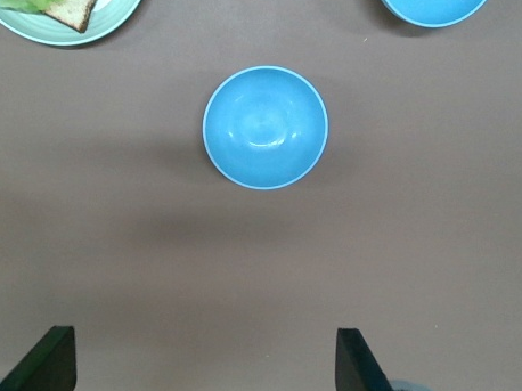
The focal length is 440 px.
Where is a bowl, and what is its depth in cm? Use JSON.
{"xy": [267, 120], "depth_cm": 51.3}
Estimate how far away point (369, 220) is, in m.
0.563
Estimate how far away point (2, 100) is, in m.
0.510
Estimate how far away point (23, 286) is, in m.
0.564
